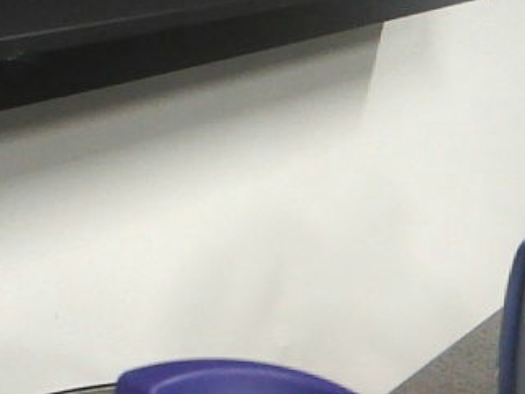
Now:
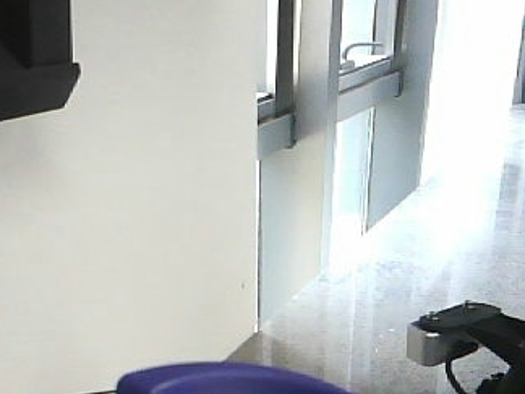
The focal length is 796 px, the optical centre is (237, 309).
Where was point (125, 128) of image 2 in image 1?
[499, 29]
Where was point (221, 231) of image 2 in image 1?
out of view
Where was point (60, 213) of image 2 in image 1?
[437, 110]
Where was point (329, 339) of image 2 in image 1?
out of view
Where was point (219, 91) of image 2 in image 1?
out of view
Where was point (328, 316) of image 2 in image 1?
out of view
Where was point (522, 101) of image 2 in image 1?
out of view
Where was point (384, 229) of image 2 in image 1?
out of view
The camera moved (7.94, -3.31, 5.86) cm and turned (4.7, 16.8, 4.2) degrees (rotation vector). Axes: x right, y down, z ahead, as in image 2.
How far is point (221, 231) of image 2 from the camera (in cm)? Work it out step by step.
In image 1: out of view, so can't triangulate
Depth ≈ 75.4 cm
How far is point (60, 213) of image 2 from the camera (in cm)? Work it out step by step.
In image 1: (437, 110)
Lens distortion: small
With the camera's turn undone = (437, 110) rotated by (-4.7, -16.8, -4.2) degrees = (186, 178)
Parallax in x = 186 − 60 = 126 px
Pixels from centre = 186 − 237 = -51 px
Depth = (focal length × move right − pixels from centre × move ahead) ÷ parallax = (796 × 7.94 − (-51) × 5.86) ÷ 126 = (6320.24 − (-298.86)) ÷ 126 = 6619.1 ÷ 126 = 52.5 cm
